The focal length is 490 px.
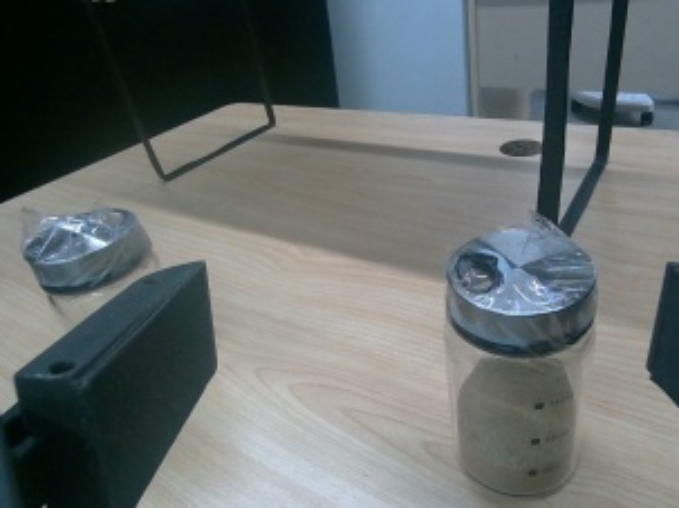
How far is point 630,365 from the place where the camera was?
0.285 meters

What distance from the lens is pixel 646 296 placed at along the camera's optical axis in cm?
33.2

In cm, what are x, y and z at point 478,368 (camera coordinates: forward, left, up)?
(19.9, -5.8, -4.8)

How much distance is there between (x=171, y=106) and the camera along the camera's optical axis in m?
1.503

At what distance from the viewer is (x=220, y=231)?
0.533m

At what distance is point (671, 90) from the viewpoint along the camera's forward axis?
138.5 centimetres

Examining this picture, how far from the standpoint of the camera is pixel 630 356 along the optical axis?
0.953 feet

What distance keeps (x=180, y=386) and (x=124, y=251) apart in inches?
8.95

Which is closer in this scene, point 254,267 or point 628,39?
point 254,267

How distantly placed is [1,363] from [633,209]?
552mm

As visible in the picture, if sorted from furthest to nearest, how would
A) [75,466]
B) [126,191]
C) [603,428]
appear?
[126,191] → [603,428] → [75,466]

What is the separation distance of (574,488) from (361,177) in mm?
424

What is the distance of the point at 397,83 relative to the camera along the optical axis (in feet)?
6.365

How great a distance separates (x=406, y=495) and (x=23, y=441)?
22.2 centimetres

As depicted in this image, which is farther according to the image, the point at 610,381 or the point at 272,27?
the point at 272,27

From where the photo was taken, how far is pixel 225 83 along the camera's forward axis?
162.7 centimetres

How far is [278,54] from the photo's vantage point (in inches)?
70.59

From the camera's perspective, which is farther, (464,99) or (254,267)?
(464,99)

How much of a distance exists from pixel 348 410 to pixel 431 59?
5.692 ft

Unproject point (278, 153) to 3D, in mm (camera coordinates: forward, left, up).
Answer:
(707, 85, 144)

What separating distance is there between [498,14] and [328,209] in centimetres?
140.6

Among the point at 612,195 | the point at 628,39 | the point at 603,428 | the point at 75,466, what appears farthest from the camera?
the point at 628,39

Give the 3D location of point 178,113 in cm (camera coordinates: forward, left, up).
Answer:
(152.4, 48.5, 42.9)
